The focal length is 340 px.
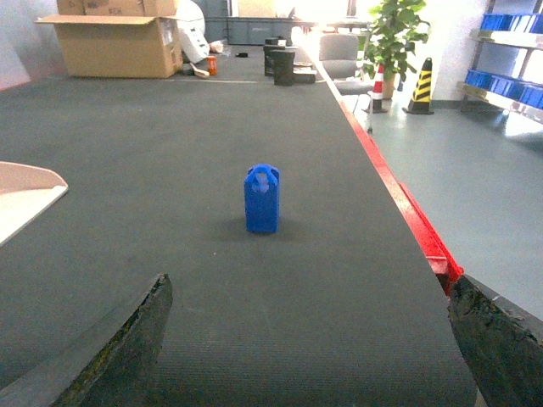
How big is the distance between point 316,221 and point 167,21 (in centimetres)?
144.8

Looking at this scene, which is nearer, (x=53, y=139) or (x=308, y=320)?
(x=308, y=320)

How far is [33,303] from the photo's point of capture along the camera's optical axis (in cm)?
38.1

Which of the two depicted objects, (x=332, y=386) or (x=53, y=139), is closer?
(x=332, y=386)

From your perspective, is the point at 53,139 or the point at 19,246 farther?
the point at 53,139

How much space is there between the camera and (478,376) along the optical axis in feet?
0.289

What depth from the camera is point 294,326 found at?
0.358m

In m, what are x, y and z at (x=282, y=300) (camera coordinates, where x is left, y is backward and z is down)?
(-0.005, -0.386, 0.103)

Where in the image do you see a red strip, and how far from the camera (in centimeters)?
(407,213), 56.1 centimeters

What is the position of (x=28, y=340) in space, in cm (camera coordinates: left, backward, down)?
(25.5, -34.3, 13.3)

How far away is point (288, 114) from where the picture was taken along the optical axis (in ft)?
3.495

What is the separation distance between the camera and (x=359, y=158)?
2.516ft

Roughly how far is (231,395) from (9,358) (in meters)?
0.220

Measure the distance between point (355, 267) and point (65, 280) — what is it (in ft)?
1.186

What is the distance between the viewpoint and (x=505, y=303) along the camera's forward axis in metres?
0.083

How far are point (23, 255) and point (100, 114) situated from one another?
730 mm

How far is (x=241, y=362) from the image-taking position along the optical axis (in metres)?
0.332

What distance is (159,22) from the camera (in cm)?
144.9
